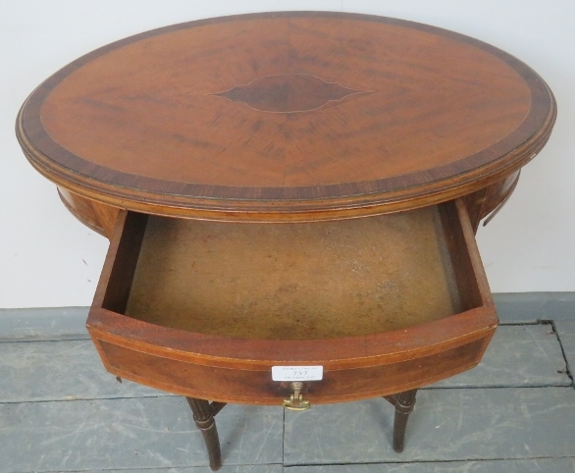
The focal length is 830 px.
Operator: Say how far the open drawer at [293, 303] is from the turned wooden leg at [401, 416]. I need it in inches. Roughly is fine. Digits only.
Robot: 12
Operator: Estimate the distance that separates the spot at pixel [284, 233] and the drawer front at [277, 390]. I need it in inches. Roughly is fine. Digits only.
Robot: 9
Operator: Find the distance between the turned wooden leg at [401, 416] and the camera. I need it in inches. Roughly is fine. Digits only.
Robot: 43
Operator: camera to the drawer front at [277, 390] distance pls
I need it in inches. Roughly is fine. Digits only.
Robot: 30
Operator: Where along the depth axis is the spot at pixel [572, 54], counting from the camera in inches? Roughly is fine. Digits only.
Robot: 43
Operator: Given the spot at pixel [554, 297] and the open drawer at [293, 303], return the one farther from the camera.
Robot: spot at pixel [554, 297]
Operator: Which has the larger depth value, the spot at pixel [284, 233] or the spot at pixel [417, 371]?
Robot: spot at pixel [284, 233]
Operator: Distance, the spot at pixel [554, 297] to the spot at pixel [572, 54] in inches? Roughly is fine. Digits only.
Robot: 17
